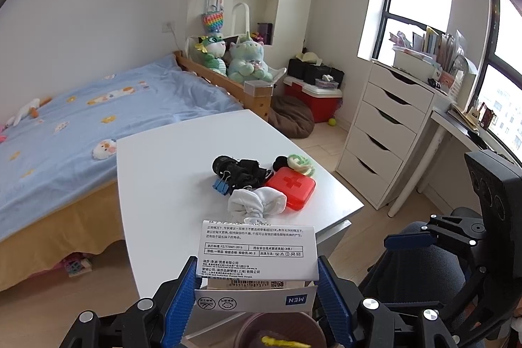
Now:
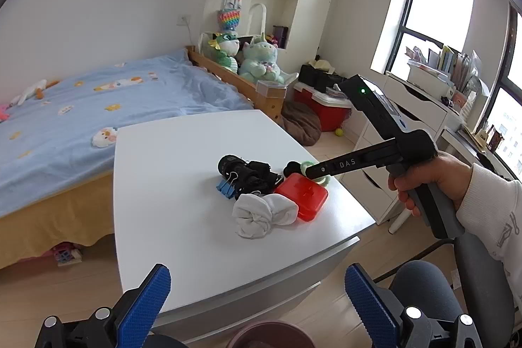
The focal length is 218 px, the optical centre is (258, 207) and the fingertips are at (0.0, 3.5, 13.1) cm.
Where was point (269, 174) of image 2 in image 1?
[258, 170]
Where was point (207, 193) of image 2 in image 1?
[204, 192]
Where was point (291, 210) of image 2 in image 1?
[280, 200]
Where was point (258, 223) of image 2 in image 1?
[251, 214]
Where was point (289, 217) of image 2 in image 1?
[278, 207]
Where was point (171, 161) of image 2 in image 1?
[169, 166]
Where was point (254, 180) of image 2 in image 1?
[245, 177]
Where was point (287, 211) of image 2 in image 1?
[276, 201]
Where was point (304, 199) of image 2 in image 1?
[293, 190]
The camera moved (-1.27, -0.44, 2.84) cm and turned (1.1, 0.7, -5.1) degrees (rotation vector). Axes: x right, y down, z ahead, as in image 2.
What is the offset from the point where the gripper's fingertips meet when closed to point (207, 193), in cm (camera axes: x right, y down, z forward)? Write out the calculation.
Same point in image 1: (204, 192)
Lens distortion: small
Without the rotation = (204, 192) rotated by (-1.1, -0.7, 5.1) degrees = (203, 191)
Parallax in x = 203 - 207 = -4 px, too small to triangulate
Depth ≈ 28.1 cm
Right of the camera = (x - centre x) · depth / focal length = (207 - 258) · 28.1 / 218 = -6.6 cm
Down from the camera = (y - centre y) · depth / focal length = (193 - 207) · 28.1 / 218 = -1.8 cm
Offset = (right, down, depth) - fingertips = (-6.6, -1.8, 28.1) - (0.0, 3.5, 13.1) = (-6.6, -5.3, 15.0) cm
Between the fingers? no
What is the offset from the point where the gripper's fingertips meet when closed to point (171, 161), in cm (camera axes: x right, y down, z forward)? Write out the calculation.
Same point in image 1: (169, 166)
Lens distortion: small
Without the rotation = (169, 166) rotated by (-1.1, -0.7, 5.1) degrees = (170, 162)
Parallax in x = 170 - 171 = -1 px, too small to triangulate
Depth ≈ 31.6 cm
Right of the camera ≈ -13.5 cm
Down from the camera ≈ -7.3 cm
Offset = (right, down, depth) - fingertips = (-13.5, -7.3, 31.6) - (0.0, 3.5, 13.1) = (-13.5, -10.8, 18.5) cm
Between the fingers? no
